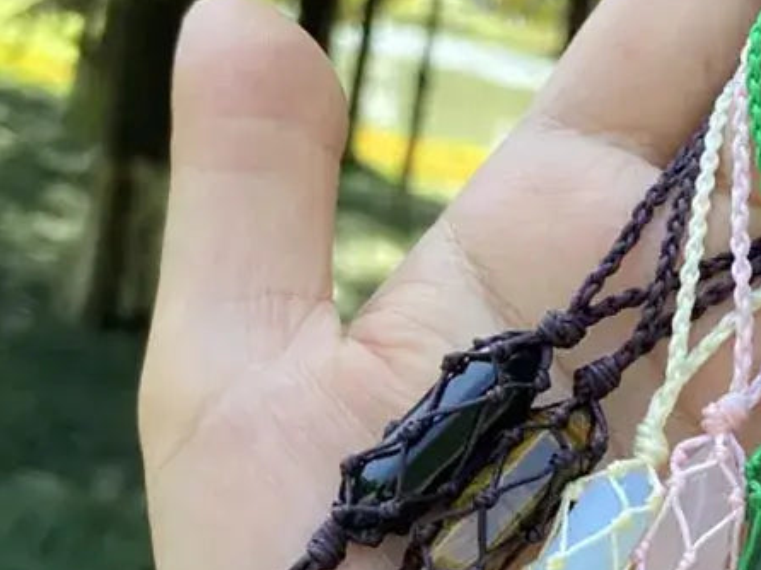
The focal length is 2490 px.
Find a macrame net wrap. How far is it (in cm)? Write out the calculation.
Position in the image: (442, 436)
Endpoints: (347, 531), (545, 335)
Size in pixels = √((545 − 347)² + (531 − 335)²) = 279 px
True size ≈ 3.2 cm
Distance from the camera = focal length × true size / size in pixels = 2490 × 3.2 / 279 = 28.6 cm
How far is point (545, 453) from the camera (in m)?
0.29
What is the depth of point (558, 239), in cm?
31.2
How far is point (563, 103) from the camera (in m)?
0.32
